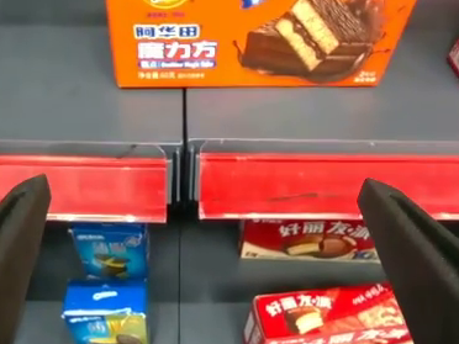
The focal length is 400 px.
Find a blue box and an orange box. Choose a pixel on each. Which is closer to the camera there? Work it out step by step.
Blue box: pixel (104, 312), depth ≈ 47.5 cm
Orange box: pixel (206, 33), depth ≈ 24.0 cm
Comparison: 24.0 < 47.5
Answer: orange box
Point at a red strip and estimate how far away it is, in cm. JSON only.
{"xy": [305, 185], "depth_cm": 24.2}
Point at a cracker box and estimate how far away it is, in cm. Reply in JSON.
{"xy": [334, 324], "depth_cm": 48.2}
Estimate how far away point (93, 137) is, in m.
0.24
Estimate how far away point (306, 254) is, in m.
0.64
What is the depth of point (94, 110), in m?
0.26
